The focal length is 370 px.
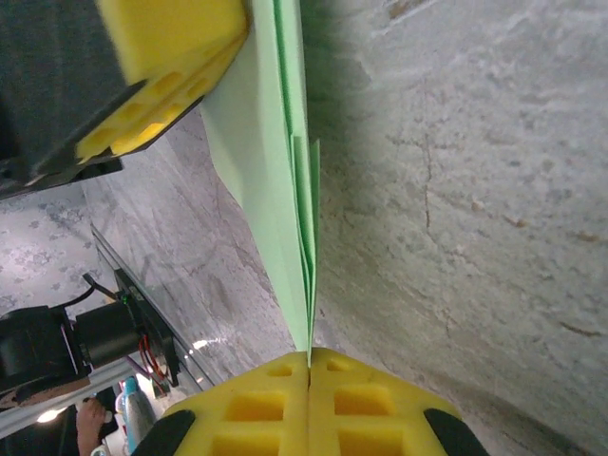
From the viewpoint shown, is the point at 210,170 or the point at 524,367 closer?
the point at 524,367

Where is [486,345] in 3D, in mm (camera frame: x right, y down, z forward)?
(39, 25, 79)

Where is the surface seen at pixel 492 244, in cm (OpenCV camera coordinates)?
(3.6, 0.3, 7.1)

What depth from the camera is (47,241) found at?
613 mm

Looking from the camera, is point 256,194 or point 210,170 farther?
point 210,170

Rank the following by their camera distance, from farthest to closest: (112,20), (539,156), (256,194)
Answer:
(256,194) → (112,20) → (539,156)

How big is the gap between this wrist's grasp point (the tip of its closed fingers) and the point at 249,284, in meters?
0.081

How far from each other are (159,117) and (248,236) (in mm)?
58

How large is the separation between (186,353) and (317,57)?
0.294m

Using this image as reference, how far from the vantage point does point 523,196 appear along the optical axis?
0.211 feet

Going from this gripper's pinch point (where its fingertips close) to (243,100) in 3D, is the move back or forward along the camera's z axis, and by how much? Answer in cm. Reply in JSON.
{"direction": "forward", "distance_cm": 2.8}

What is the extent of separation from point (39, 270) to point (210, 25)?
2.220 ft

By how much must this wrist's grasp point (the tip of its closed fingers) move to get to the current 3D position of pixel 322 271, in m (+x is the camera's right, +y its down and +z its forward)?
(0.004, -0.022, 0.027)

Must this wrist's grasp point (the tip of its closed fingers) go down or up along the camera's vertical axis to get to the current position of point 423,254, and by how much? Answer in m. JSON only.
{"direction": "up", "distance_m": 0.029}

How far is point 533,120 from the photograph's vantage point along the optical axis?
6.0 centimetres

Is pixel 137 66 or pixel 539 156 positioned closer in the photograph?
pixel 539 156

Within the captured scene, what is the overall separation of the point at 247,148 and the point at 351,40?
0.184ft

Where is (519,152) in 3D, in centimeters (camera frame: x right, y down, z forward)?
(3.7, -1.3, 6.3)

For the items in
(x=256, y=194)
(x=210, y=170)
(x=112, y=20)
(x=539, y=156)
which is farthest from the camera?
(x=210, y=170)

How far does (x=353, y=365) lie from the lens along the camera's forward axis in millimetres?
81

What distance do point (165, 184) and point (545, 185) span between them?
21.4 cm

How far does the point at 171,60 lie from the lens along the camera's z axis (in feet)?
0.298

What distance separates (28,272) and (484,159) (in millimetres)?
730

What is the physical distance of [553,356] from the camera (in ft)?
0.223

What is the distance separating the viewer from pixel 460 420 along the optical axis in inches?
2.35

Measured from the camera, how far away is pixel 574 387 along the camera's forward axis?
0.067 meters

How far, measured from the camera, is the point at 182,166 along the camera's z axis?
19.7 centimetres
